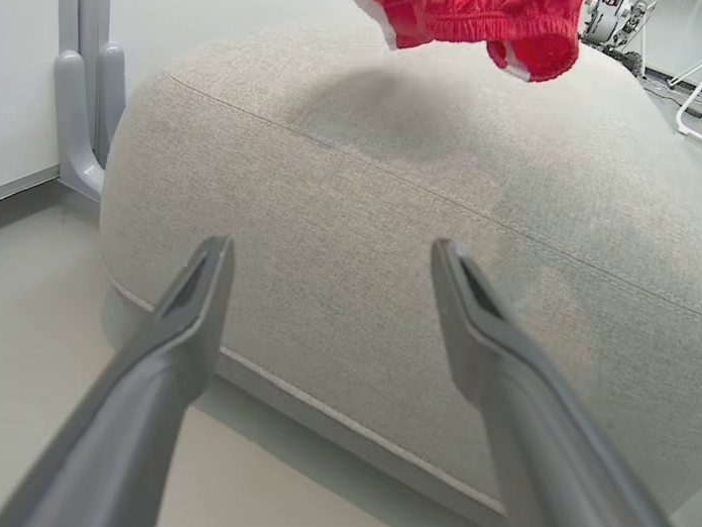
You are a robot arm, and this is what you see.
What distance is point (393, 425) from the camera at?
41.7 centimetres
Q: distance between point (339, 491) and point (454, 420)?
18.9 centimetres
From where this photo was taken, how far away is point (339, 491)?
51.6 centimetres
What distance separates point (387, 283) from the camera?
35.8 centimetres
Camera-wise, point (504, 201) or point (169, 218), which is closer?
point (504, 201)
